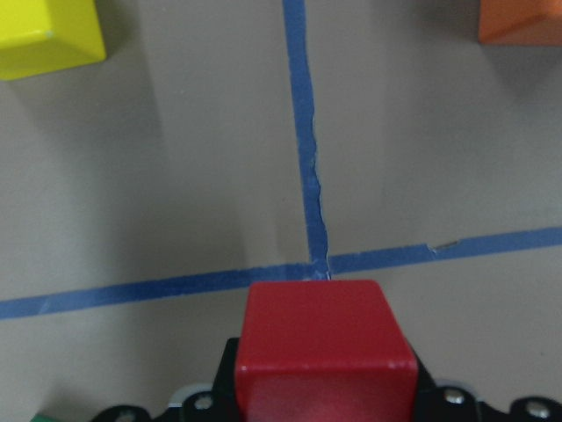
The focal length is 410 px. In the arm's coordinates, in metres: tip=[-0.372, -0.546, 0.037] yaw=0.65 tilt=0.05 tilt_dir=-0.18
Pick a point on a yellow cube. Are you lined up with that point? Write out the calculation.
Yellow cube: pixel (47, 35)
Where the gripper would land: (314, 358)
Gap right in the image ~ -0.090 m
Gap up in the image ~ 0.121 m
Image right, in the arm's axes = (cos(yaw), sin(yaw)) = (cos(0.65), sin(0.65)) = (0.796, 0.605)
Image up, in the arm's axes = (-sin(yaw), cos(yaw)) = (-0.605, 0.796)
Move = gap right * image right + gap up * image up = -0.090 * (0.796, 0.605) + 0.121 * (-0.605, 0.796) = (-0.145, 0.042) m
Target = tip + move = (-0.372, -0.546) + (-0.145, 0.042) = (-0.517, -0.504) m
Length of the move = sqrt((-0.145)**2 + 0.042**2) = 0.151 m
Lined up (within 0.02 m)? 0.151 >= 0.02, so no
